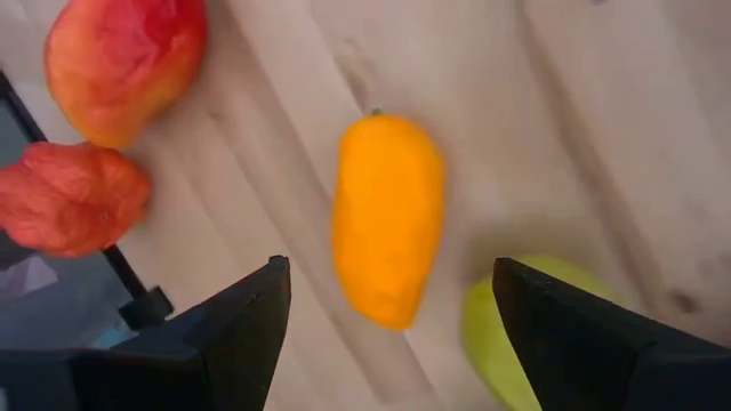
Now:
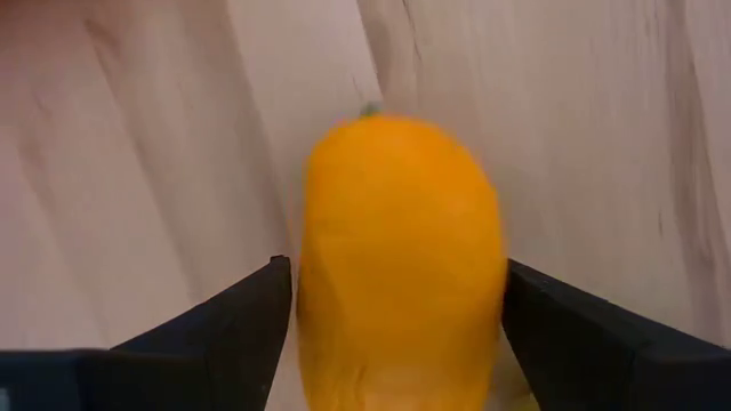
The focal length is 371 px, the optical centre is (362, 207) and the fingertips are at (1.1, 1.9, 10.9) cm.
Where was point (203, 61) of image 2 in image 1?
[267, 116]
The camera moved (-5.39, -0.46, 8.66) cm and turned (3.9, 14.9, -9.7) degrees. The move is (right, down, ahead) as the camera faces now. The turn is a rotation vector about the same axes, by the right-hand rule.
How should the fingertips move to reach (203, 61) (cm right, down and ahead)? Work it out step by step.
Match in image 1: (267, 116)
Lens distortion: small
With the camera's turn undone = (267, 116) rotated by (-3.9, -14.9, 9.7) degrees = (174, 110)
Parallax in y = 110 - 61 = 49 px
Pixels from centre = 110 - 207 = -97 px
Depth = (focal length · move down - pixels from centre · move ahead) / parallax = (371 · (-0.46) - (-97) · 8.66) / 49 = (-170.66 - (-840.02)) / 49 = 669.36 / 49 = 13.7 cm
Right of the camera = (x - centre x) · depth / focal length = (203 - 362) · 13.7 / 371 = -5.9 cm
Down from the camera = (y - centre y) · depth / focal length = (61 - 207) · 13.7 / 371 = -5.4 cm
From the fingertips = (right, down, depth) - fingertips = (-5.9, -5.4, 13.7) - (1.1, 1.9, 10.9) = (-7.0, -7.3, 2.8) cm
Would the fingertips close on that exact spot? no
